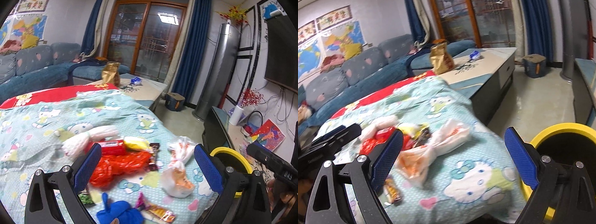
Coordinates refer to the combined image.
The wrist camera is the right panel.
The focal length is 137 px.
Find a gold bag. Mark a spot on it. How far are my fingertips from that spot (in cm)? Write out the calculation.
Where the fingertips would meet: pixel (453, 133), depth ≈ 12.9 cm
Gold bag: pixel (441, 60), depth ≈ 113.6 cm
Ahead = object depth - fingertip depth = 113.6 - 12.9 = 100.7 cm
Right of the fingertips ≈ -9.2 cm
Down from the fingertips ≈ -32.9 cm
Straight-line distance = √(ahead² + right² + down²) = √(100.7² + (-9.2)² + (-32.9)²) = 106.3 cm
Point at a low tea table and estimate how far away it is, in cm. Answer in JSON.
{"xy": [485, 64], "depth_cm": 113.2}
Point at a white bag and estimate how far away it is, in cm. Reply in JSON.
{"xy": [434, 147], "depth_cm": 24.9}
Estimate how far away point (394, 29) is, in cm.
300.2
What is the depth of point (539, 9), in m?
1.271
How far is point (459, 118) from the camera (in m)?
0.360
